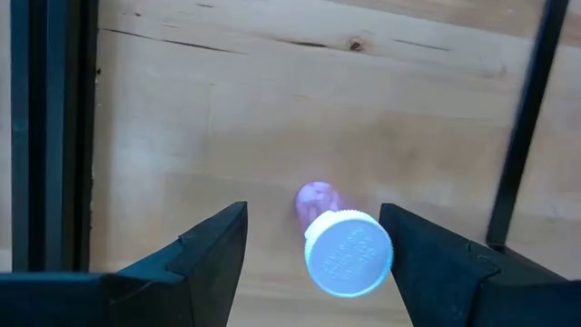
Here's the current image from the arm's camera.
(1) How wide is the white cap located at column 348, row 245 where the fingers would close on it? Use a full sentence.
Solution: The white cap located at column 348, row 245 has a width of 1.0 in.
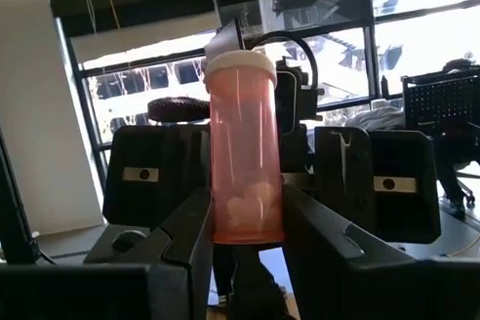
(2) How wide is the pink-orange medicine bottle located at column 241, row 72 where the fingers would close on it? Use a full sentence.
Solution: The pink-orange medicine bottle located at column 241, row 72 has a width of 0.9 in.
